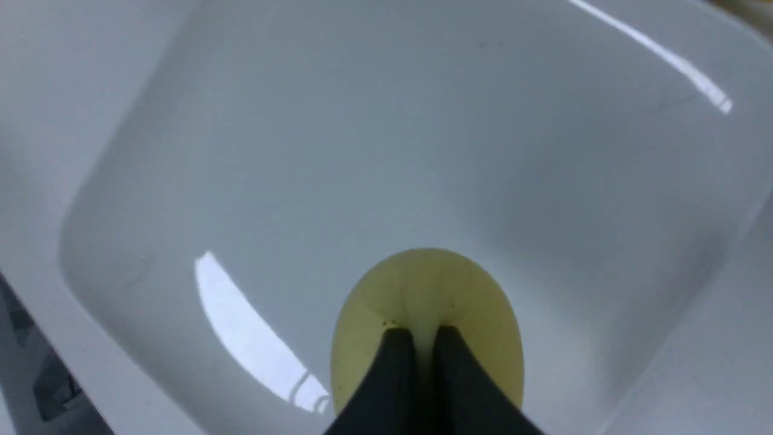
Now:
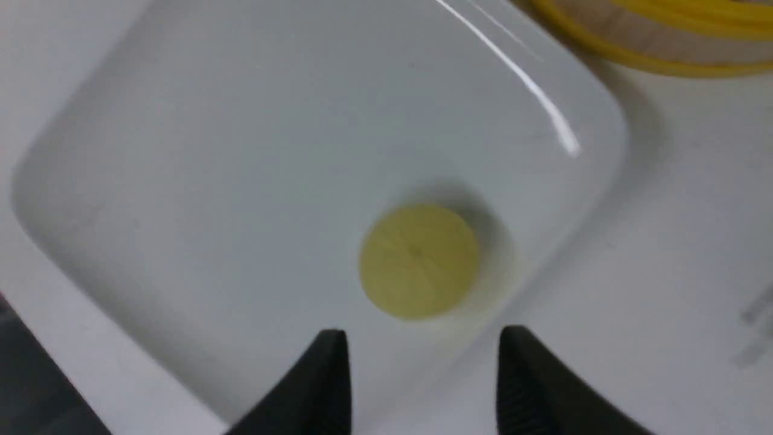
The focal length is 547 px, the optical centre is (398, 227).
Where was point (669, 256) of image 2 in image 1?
out of view
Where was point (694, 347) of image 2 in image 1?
out of view
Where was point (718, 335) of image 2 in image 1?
out of view
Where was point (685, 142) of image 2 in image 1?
out of view
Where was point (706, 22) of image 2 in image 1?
out of view
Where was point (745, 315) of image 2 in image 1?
out of view
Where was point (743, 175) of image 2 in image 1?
out of view
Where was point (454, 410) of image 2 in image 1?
out of view
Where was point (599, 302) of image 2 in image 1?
out of view
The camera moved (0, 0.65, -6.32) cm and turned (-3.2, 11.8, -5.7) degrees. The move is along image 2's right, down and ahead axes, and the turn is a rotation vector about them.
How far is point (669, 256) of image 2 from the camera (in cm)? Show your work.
Match in image 1: out of view, so can't triangulate
Estimated depth: about 27.4 cm
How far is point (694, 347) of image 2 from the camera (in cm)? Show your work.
Match in image 1: out of view, so can't triangulate
Estimated depth: about 27.2 cm
